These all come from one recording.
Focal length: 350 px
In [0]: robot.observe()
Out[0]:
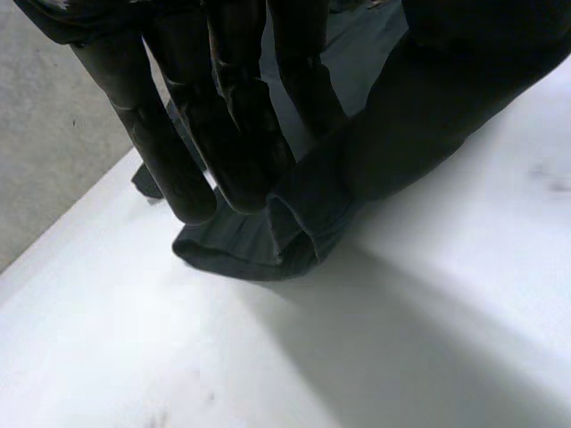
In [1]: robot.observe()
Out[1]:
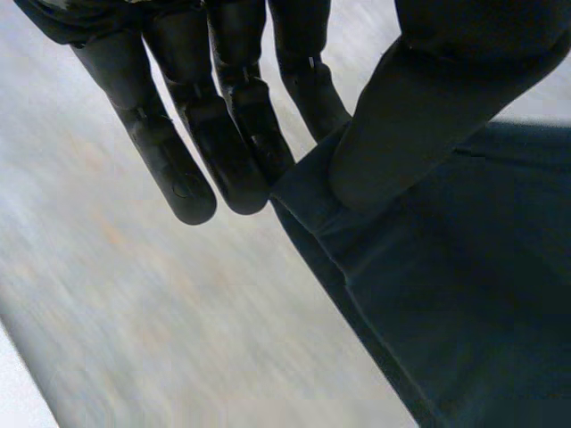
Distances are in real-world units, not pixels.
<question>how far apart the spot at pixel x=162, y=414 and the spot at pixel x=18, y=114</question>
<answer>Close to 24.6 inches.</answer>
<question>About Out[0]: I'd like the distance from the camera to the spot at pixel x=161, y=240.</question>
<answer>Somewhere near 16.0 inches.</answer>
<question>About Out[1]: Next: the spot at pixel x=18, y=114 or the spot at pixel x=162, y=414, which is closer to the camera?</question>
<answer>The spot at pixel x=162, y=414 is in front.</answer>
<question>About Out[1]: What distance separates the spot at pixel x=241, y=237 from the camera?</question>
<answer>About 23.3 inches.</answer>
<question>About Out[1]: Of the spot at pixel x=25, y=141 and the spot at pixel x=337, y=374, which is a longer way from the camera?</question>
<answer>The spot at pixel x=25, y=141 is the more distant one.</answer>
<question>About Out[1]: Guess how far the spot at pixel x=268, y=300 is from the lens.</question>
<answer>22.3 inches.</answer>
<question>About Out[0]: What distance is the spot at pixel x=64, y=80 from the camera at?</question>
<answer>I'd estimate 23.5 inches.</answer>
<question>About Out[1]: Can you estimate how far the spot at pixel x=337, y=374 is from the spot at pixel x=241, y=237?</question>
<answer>approx 10.4 inches</answer>
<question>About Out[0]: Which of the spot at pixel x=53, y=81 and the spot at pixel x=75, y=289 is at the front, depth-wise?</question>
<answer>That would be the spot at pixel x=75, y=289.</answer>
